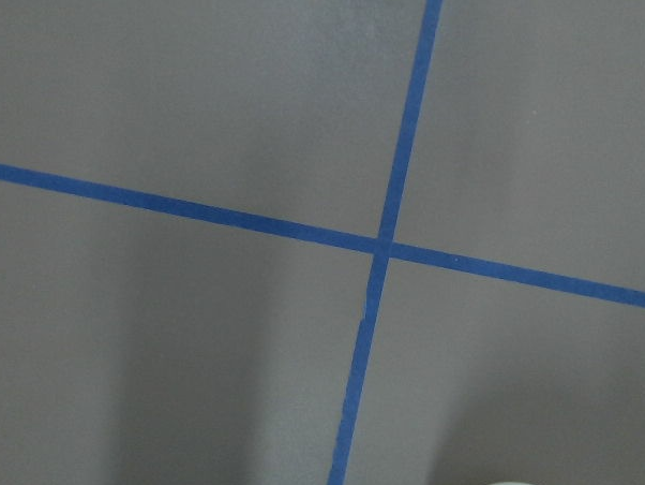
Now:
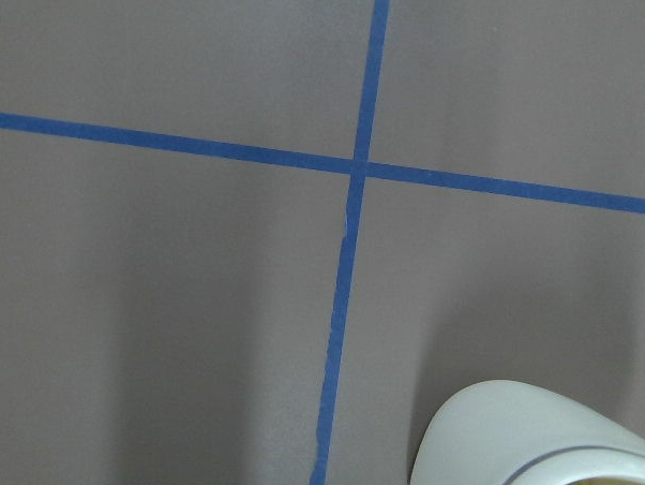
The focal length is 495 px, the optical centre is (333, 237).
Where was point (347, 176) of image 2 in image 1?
[370, 255]
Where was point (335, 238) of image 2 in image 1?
[353, 320]
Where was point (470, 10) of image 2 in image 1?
[510, 91]
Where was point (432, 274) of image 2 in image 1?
[452, 363]
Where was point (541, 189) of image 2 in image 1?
[572, 282]
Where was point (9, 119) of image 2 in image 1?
[22, 174]
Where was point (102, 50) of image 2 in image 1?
[124, 109]
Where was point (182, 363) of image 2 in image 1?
[184, 440]
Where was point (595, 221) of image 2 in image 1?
[626, 319]
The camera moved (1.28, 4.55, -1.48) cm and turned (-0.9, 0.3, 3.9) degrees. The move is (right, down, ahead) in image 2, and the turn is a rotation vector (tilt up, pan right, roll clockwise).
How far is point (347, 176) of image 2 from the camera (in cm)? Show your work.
Match in image 1: (370, 255)
Lens distortion: small
With the camera's turn undone = (370, 255) rotated by (0.9, -0.3, -3.9) degrees = (368, 245)
Parallax in y = 245 - 176 = 69 px
Pixels from centre = 245 - 237 = 8 px
Depth = (focal length * move down - pixels from centre * move ahead) / parallax = (495 * 4.55 - 8 * (-1.48)) / 69 = (2252.25 - (-11.84)) / 69 = 2264.09 / 69 = 32.8 cm
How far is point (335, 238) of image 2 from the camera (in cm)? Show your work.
Match in image 1: (353, 320)
Lens distortion: small
With the camera's turn undone = (353, 320) rotated by (0.9, -0.3, -3.9) degrees = (356, 311)
Parallax in y = 311 - 238 = 73 px
Pixels from centre = 311 - 237 = 74 px
Depth = (focal length * move down - pixels from centre * move ahead) / parallax = (495 * 4.55 - 74 * (-1.48)) / 73 = (2252.25 - (-109.52)) / 73 = 2361.77 / 73 = 32.4 cm
